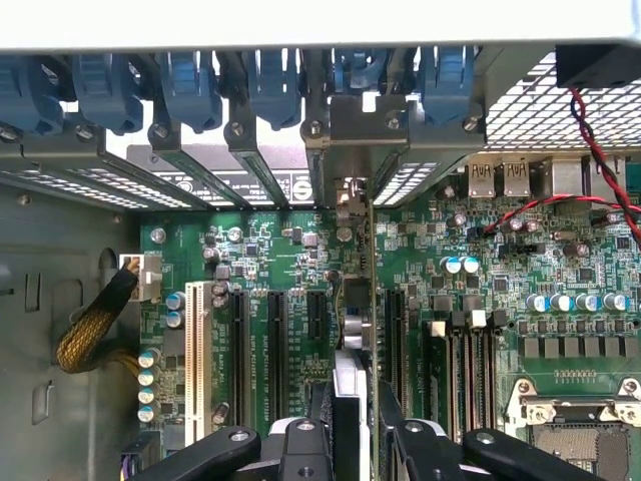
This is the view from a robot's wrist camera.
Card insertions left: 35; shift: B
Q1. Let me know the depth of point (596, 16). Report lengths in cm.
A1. 6.1 centimetres or so.

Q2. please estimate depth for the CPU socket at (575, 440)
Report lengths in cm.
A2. 20.3 centimetres or so.

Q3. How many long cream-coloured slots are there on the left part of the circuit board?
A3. Just one

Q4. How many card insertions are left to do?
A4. There are 35 card insertions left to do.

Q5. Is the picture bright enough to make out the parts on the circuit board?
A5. Yes, the scene is well lit and the parts on the board can be made out.

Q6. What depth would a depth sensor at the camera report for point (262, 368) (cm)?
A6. Somewhere near 20.9 centimetres.

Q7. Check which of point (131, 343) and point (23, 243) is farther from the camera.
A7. The farther one is point (131, 343).

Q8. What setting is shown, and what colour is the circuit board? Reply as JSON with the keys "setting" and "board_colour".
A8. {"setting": "inside of a computer case", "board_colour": "green"}

